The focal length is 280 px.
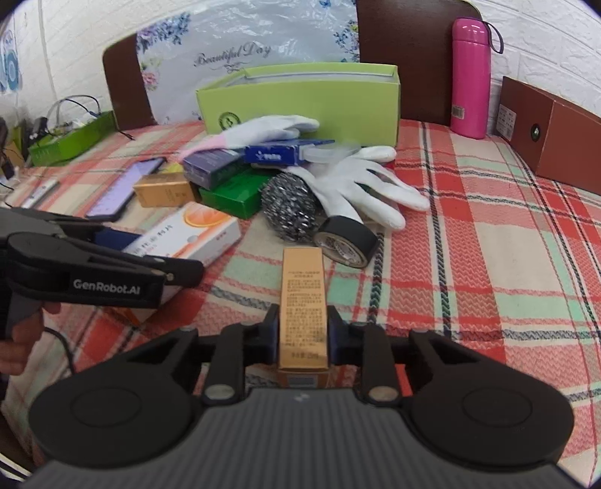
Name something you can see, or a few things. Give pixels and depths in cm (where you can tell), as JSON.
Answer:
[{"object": "narrow gold box", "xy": [303, 301], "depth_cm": 12.9}, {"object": "green tray", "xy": [71, 139]}]

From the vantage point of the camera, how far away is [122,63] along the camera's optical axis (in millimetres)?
476

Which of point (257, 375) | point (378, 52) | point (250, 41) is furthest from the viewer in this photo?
point (250, 41)

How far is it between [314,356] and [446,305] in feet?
0.376

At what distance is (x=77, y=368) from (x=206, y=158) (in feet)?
0.722

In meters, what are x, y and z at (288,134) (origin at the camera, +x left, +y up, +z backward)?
(0.015, 0.126, -0.299)

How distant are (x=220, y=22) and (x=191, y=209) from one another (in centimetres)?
42.2

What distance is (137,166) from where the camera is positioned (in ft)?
1.210

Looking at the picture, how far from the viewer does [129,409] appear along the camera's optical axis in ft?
0.143

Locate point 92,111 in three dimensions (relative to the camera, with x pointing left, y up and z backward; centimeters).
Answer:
(64.3, 41.3, -60.4)

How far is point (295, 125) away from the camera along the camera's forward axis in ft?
0.978

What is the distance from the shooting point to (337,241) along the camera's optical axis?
200mm

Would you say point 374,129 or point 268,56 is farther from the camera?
point 268,56

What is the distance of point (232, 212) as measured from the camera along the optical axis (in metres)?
0.255

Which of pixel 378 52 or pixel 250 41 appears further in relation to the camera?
pixel 250 41

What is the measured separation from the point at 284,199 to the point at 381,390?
6.97 inches

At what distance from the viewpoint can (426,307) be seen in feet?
0.563

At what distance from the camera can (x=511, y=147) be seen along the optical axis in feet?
1.088
